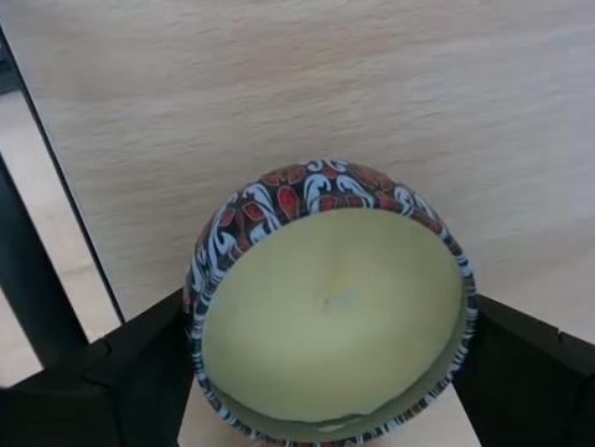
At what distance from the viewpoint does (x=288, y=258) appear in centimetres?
7.8

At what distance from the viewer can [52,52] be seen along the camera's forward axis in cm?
8.0

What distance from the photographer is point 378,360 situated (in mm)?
94

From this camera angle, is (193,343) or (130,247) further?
(130,247)

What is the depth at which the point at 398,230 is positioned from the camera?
79 mm

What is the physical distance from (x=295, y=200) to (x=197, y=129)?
0.104 feet

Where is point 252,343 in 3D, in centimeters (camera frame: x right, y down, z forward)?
(-1.0, 2.6, 8.6)

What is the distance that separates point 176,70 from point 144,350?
5.6 cm

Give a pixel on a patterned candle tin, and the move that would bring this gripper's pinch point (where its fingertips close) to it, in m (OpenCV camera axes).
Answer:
(332, 304), offset (0.004, -0.003, -0.022)

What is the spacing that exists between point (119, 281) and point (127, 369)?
0.148 ft

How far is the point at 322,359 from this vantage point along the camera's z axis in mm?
93

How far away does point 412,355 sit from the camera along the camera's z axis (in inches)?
3.67

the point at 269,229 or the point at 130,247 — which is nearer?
the point at 269,229

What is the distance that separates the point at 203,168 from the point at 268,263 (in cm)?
3.0

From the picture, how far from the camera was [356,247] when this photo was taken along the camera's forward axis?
8.0cm

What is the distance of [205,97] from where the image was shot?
0.086 metres

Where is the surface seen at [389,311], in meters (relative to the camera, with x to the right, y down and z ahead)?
(0.020, 0.019, 0.090)
